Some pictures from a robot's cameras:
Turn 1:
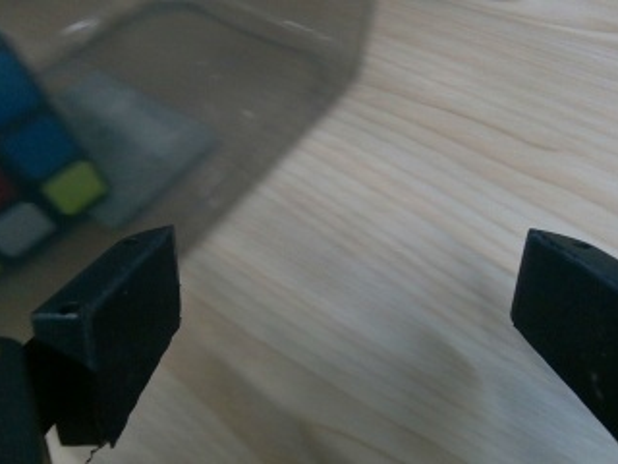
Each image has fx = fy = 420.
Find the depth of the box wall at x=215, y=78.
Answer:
7.0in
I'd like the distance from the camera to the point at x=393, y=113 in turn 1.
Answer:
6.5in
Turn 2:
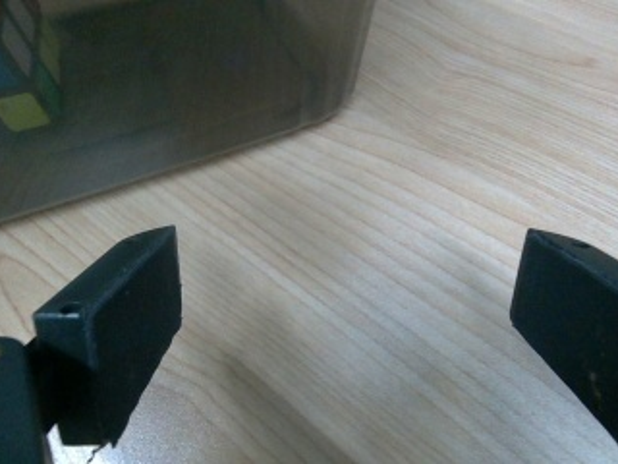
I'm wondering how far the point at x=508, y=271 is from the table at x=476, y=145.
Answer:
2.1in
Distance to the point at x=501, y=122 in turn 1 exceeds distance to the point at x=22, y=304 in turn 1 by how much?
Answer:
1.7in
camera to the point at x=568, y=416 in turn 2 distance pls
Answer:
4.4in
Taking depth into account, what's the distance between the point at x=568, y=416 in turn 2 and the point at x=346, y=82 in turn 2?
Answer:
5.0in
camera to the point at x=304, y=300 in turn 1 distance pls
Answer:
4.8in
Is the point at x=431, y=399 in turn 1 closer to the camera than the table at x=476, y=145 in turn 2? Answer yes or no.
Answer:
yes
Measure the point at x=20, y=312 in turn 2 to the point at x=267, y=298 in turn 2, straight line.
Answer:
2.9in
